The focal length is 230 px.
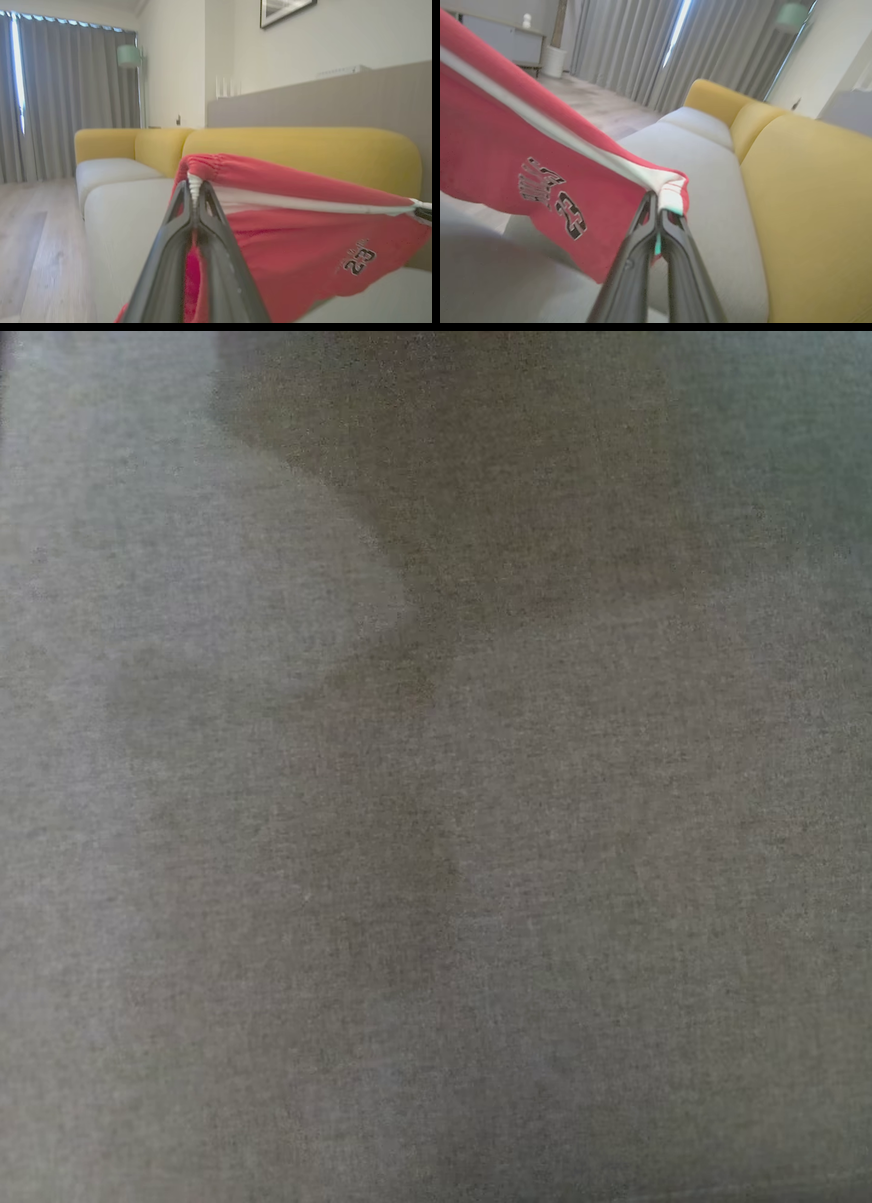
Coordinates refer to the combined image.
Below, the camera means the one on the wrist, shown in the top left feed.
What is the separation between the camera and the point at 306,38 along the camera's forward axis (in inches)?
53.38

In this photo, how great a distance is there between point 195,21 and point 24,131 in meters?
2.411

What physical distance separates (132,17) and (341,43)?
2.969m

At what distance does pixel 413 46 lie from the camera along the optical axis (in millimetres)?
955

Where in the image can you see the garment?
(305,252)

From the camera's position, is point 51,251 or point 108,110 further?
point 108,110

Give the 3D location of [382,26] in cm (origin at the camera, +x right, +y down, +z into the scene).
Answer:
(72.1, -59.0, 104.7)

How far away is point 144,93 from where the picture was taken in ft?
10.020

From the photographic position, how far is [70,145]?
9.345 ft

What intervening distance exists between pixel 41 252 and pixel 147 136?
1249mm

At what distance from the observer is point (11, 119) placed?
2.464 m

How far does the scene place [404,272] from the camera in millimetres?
537

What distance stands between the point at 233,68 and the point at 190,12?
59.3 cm

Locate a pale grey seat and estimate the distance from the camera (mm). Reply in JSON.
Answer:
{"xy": [128, 210], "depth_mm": 836}

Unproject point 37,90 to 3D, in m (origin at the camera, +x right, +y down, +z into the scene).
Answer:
(-2.196, -0.876, 2.595)

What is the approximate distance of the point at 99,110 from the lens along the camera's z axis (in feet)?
9.892

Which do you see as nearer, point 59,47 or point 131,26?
point 59,47

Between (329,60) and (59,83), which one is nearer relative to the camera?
(329,60)

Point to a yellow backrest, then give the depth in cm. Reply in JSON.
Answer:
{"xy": [314, 151], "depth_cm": 73.5}

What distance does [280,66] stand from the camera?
1.514 meters
